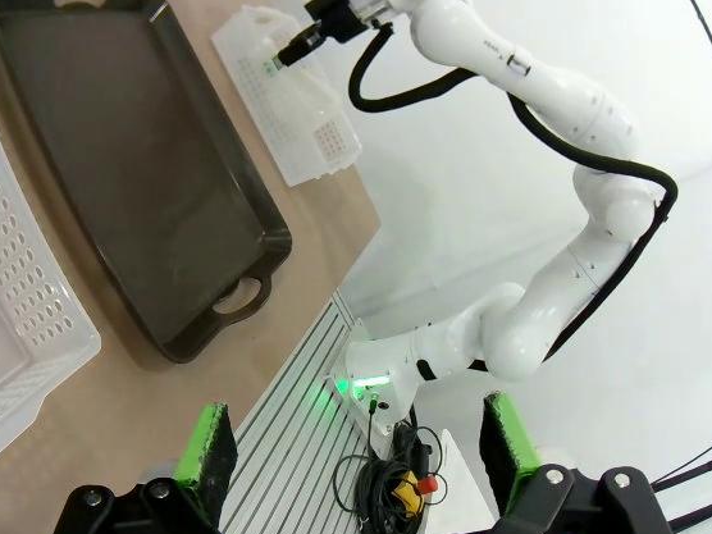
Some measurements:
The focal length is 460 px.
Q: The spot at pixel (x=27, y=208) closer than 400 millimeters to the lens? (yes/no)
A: yes
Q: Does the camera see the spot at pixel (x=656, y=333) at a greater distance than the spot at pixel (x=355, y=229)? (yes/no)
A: yes
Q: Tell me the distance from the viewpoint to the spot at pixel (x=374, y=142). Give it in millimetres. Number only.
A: 1593
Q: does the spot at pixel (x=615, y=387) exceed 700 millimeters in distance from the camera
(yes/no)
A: yes
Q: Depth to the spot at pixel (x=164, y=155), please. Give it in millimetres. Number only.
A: 455
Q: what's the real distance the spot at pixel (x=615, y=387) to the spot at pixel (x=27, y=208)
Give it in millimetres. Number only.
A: 2097
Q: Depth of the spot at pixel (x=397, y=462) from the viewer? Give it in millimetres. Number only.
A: 958
